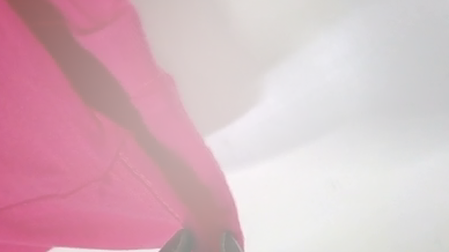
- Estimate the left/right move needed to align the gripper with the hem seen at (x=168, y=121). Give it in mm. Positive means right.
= -14
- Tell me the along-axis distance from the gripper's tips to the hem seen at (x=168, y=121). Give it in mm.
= 42
